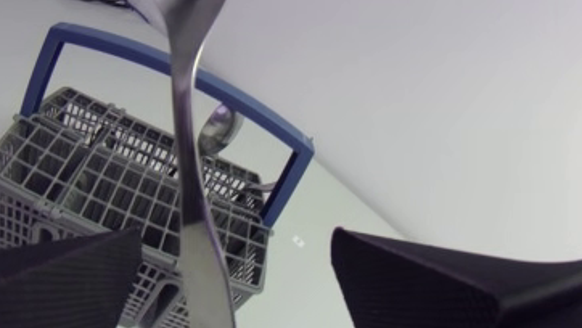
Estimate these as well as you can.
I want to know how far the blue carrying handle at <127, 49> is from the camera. 20.9 centimeters
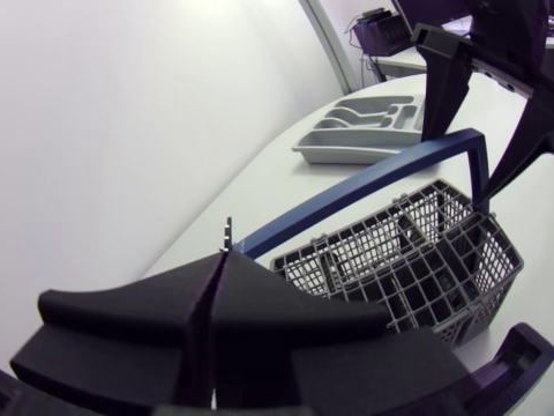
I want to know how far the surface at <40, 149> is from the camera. 39.6 centimeters
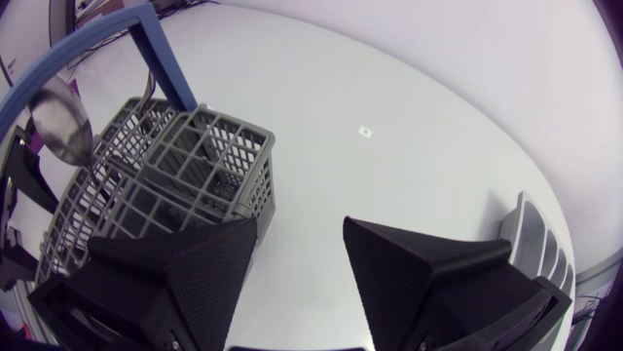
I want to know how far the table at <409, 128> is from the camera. 31.4 centimeters
